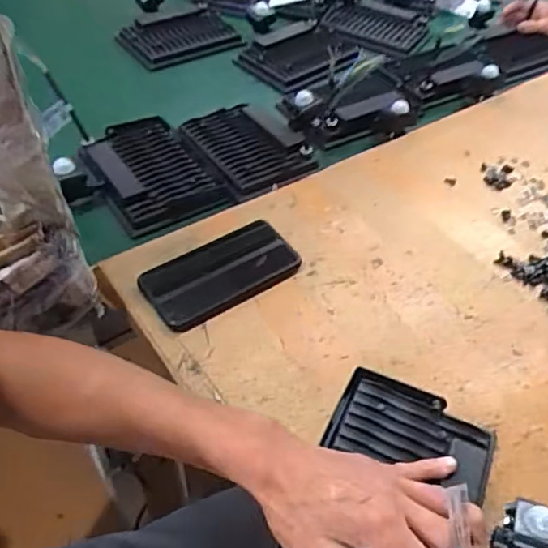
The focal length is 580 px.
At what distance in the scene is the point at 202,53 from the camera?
1.040m

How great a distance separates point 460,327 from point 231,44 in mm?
721

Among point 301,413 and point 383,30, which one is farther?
point 383,30

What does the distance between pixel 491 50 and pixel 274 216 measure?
2.184 feet

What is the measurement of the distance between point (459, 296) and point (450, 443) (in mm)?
192

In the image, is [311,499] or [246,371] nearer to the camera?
[311,499]

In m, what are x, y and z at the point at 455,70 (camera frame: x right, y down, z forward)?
(0.298, -0.335, 0.947)

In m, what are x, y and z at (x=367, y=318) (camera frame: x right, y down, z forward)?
(0.094, 0.045, 0.581)

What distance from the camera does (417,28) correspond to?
3.555 ft

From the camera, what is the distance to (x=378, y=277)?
0.619m

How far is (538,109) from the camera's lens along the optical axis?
89.0 centimetres

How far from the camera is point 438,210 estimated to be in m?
0.702

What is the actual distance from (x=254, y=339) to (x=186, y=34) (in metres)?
0.713

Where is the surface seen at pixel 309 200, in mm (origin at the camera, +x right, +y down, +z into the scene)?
(43, -89, 699)

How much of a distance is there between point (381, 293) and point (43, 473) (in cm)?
95.5

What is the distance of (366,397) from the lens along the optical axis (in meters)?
0.492

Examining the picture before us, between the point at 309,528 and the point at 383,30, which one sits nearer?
the point at 309,528

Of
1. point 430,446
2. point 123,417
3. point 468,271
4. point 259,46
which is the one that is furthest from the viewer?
point 259,46

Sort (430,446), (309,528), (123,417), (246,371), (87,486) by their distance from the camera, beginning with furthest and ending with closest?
(87,486)
(246,371)
(430,446)
(123,417)
(309,528)

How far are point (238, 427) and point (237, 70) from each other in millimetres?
792

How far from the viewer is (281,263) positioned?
613 millimetres

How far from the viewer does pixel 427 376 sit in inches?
21.24

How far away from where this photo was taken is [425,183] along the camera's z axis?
737mm
